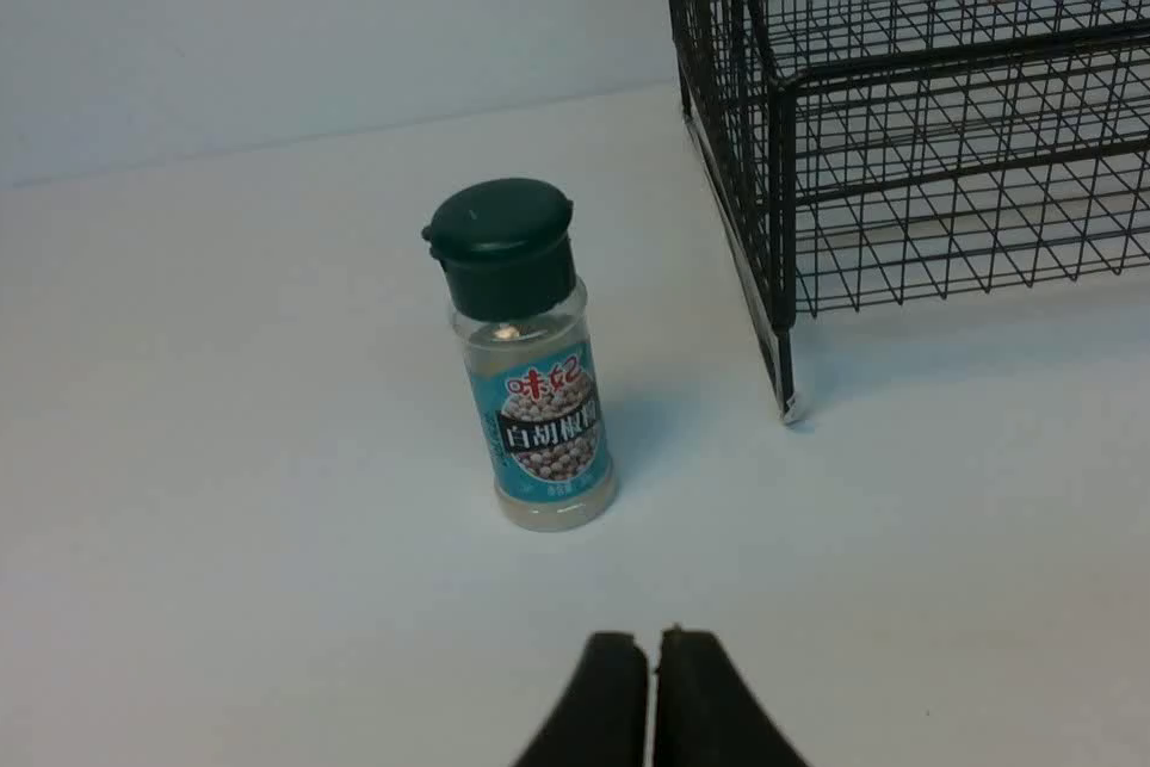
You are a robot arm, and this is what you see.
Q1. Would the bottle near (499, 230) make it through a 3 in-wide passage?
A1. yes

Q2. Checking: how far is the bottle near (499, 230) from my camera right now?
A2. 27.5 cm.

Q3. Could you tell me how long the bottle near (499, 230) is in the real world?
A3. About 10.3 cm.

